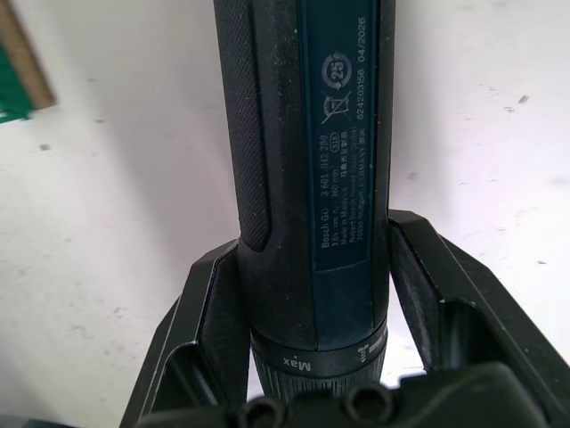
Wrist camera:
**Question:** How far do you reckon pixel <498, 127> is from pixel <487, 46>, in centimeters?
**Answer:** 2.3 centimeters

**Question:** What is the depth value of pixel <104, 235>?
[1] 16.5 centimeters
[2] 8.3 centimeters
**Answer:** [1]

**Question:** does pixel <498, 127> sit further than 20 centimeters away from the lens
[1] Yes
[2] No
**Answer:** [2]

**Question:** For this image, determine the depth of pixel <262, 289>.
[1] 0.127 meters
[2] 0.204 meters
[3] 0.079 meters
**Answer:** [3]

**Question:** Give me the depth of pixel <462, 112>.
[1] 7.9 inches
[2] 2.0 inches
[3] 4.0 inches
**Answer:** [3]

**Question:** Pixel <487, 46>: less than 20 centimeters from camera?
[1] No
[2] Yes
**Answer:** [2]

